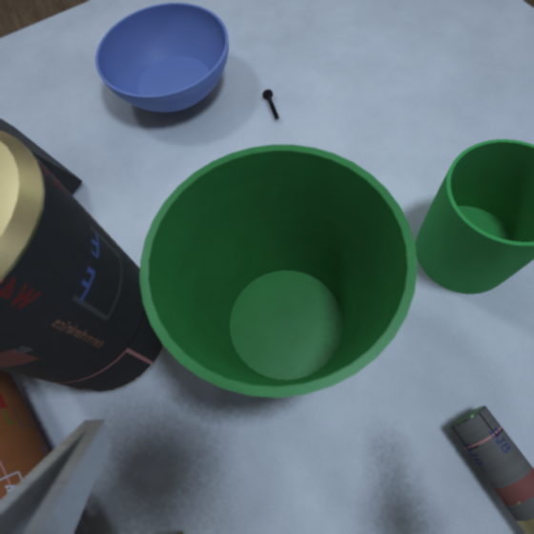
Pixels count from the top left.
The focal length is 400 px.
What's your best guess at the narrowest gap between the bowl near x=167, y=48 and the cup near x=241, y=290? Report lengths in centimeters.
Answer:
10.9 cm
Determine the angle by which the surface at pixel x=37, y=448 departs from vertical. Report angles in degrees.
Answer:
0°
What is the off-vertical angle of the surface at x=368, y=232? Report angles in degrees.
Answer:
10°
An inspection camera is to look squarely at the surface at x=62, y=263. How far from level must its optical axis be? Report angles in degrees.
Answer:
0°
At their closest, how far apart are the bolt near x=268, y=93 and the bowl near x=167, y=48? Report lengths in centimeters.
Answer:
2.9 cm
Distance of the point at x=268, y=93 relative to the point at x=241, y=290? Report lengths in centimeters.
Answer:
14.2 cm
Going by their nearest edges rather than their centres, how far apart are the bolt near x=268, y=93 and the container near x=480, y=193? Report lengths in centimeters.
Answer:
11.5 cm
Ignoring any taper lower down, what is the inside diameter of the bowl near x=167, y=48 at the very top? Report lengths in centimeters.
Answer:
8.3 cm
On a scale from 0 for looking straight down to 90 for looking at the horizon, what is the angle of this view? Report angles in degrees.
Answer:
24°
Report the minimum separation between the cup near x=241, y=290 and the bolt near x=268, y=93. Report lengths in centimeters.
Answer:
10.4 cm
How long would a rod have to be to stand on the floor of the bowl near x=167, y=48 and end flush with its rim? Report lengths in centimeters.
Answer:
2.7 cm
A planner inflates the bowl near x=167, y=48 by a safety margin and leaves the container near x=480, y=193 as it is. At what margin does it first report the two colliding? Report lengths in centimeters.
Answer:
15.0 cm
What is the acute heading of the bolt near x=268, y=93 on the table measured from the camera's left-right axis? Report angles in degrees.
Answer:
74°
